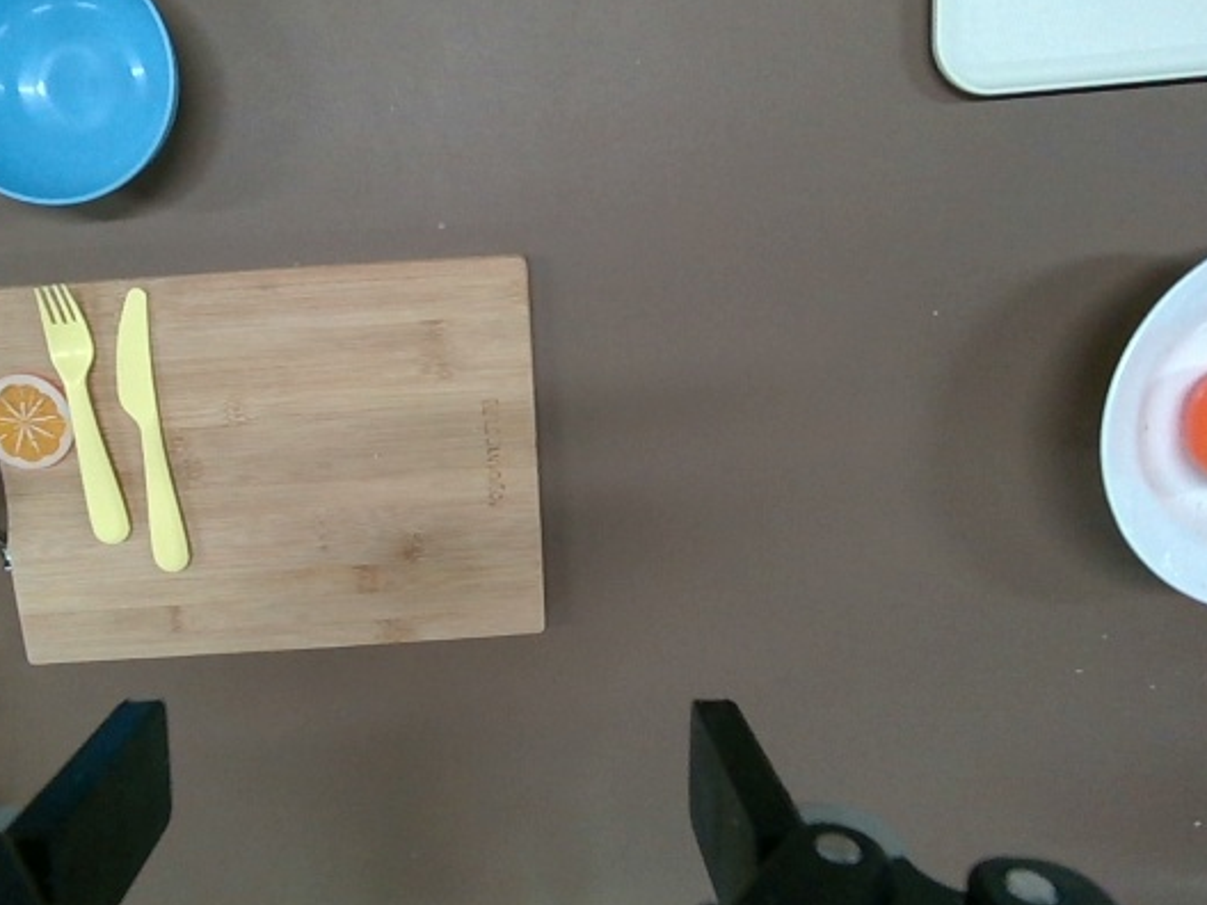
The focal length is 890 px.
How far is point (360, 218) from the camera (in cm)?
52.6
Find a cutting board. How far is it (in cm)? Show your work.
Position in the image: (350, 407)
Edges: (2, 475), (534, 445)
Size in the image = sqrt((534 - 2)**2 + (475 - 445)**2) = 533 px
True size ~ 32.4 cm
Distance from the camera = focal length * true size / size in the image = 890 * 32.4 / 533 = 54.1 cm
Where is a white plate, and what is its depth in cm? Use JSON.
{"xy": [1157, 490], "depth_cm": 56.4}
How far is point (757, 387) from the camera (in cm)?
55.0
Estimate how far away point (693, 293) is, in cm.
53.9
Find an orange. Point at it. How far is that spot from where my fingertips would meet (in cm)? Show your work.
Where the fingertips would meet: at (431, 719), depth ~ 16.4 cm
Orange: at (26, 426), depth ~ 52.6 cm
Ahead = object depth - fingertip depth = 52.6 - 16.4 = 36.2 cm
Right of the fingertips ~ -26.5 cm
Down from the fingertips ~ -3.7 cm
Straight-line distance = sqrt(ahead**2 + right**2 + down**2) = sqrt(36.2**2 + (-26.5)**2 + (-3.7)**2) = 45.0 cm
